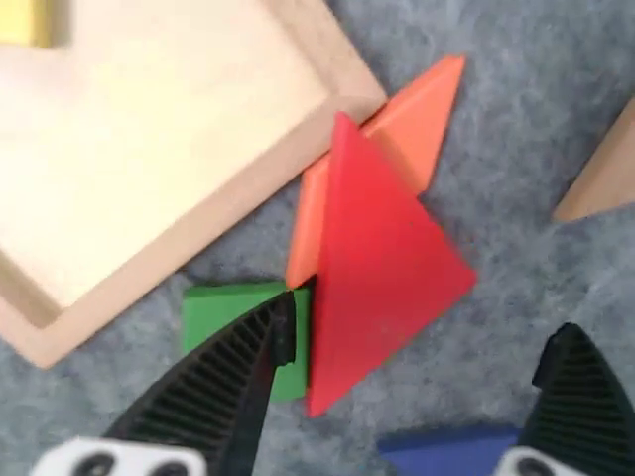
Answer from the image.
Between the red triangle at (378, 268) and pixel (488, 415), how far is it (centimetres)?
Somewhere around 7.9 centimetres.

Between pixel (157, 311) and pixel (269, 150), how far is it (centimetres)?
Somewhere around 6.1 centimetres.

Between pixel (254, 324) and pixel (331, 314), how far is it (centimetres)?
Somewhere around 2.4 centimetres.

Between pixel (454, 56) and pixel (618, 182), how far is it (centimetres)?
Somewhere around 6.1 centimetres.

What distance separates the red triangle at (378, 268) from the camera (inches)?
The depth is 4.8 inches.

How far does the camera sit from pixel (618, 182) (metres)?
Approximately 0.129 metres.

